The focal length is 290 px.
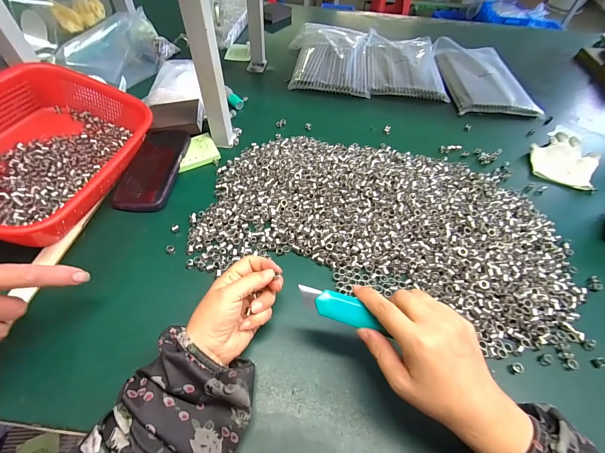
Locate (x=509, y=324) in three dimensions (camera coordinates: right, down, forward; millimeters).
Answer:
(245, 116, 343)

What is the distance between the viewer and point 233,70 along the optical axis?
72.7 centimetres

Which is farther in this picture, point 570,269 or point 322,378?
point 570,269

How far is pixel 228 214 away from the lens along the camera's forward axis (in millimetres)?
420

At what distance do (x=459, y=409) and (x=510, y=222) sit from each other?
0.32 meters

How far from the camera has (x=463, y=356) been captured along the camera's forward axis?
0.23 metres

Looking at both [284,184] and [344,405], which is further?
[284,184]

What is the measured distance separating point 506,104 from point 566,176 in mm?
219

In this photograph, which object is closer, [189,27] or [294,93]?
[189,27]

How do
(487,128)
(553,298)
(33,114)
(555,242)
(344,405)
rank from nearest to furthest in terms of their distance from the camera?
(344,405) → (553,298) → (555,242) → (33,114) → (487,128)

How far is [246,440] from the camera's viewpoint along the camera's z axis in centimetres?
27.0

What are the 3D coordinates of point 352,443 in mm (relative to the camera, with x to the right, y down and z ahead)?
(47, 203, 271)

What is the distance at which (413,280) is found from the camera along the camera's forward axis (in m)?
0.37

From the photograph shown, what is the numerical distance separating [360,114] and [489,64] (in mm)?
413

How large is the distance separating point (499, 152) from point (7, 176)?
800mm

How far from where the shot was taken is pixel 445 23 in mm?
1002

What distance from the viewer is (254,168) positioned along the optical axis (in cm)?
47.3

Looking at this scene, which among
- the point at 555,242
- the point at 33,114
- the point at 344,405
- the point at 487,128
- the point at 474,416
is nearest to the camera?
the point at 474,416

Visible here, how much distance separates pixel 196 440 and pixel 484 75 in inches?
35.85

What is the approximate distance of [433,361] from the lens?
21.7 cm

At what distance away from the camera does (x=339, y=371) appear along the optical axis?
1.023 ft

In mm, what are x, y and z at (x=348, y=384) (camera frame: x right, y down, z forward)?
(48, 166, 305)

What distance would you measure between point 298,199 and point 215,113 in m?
0.20
